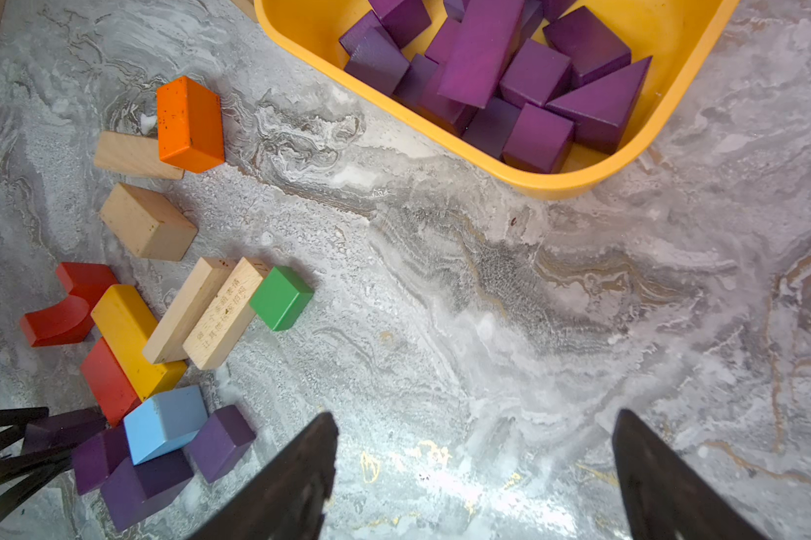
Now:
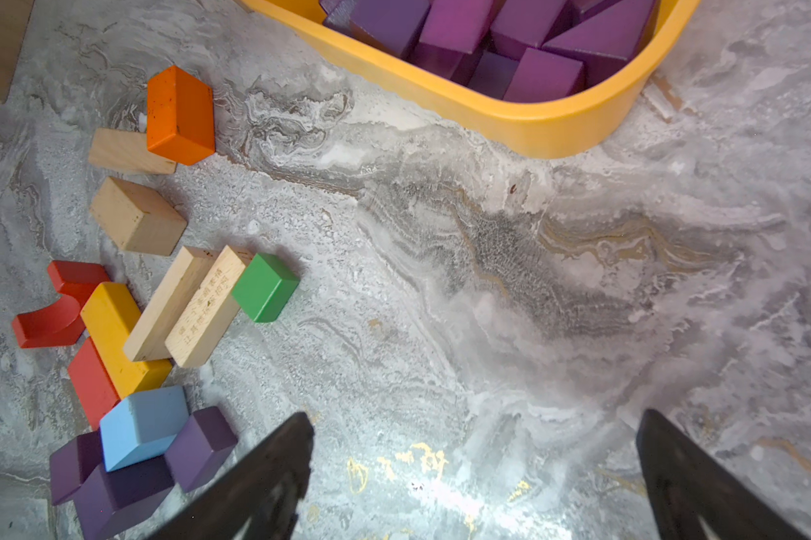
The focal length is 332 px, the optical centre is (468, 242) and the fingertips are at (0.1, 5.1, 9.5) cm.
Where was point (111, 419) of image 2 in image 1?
[136, 417]
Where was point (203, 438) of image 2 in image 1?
[226, 434]
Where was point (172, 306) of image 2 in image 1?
[190, 312]
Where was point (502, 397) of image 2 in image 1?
[500, 403]
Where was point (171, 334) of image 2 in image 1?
[189, 338]
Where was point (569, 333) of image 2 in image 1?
[558, 350]
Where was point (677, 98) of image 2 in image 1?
[657, 153]
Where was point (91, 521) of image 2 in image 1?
[119, 509]
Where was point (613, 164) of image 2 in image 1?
[601, 207]
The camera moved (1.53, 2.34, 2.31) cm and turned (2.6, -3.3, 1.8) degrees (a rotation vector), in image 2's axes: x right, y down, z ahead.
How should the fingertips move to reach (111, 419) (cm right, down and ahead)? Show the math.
Match in image 1: (136, 417)
Lens distortion: small
Without the rotation = (136, 417) rotated by (-2.6, 3.3, -1.8) degrees = (170, 437)
Shift in x = 170 − 111 = 59 px
Pixels from centre = 170 − 468 = -298 px
Depth = (focal length × move right − pixels from centre × move ahead) / shift = (332 × 1.53 − (-298) × 2.31) / 59 = (507.96 − (-688.38)) / 59 = 1196.34 / 59 = 20.3 cm
Right of the camera ≈ -21.9 cm
Down from the camera ≈ 10.2 cm
Offset = (right, down, depth) − fingertips = (-21.9, 10.2, 20.3) − (0.1, 5.1, 9.5) = (-22.0, 5.1, 10.8) cm
Would the fingertips close on that exact spot? no
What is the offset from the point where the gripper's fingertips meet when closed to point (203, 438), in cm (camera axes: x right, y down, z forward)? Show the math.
Match in image 1: (226, 434)
Lens distortion: small
Without the rotation = (226, 434) rotated by (-2.6, 3.3, -1.8) degrees = (254, 454)
Shift in x = 254 − 203 = 51 px
Pixels from centre = 254 − 468 = -214 px
Depth = (focal length × move right − pixels from centre × move ahead) / shift = (332 × 1.53 − (-214) × 2.31) / 51 = (507.96 − (-494.34)) / 51 = 1002.3 / 51 = 19.7 cm
Right of the camera ≈ -15.8 cm
Down from the camera ≈ 10.9 cm
Offset = (right, down, depth) − fingertips = (-15.8, 10.9, 19.7) − (0.1, 5.1, 9.5) = (-15.9, 5.8, 10.2) cm
Would the fingertips close on that exact spot? no
